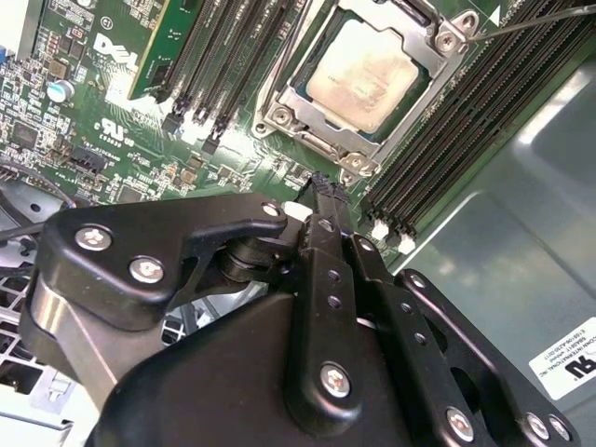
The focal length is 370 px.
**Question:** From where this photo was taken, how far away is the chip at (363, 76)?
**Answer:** 17.2 cm

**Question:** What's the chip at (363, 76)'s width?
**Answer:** 4.3 cm

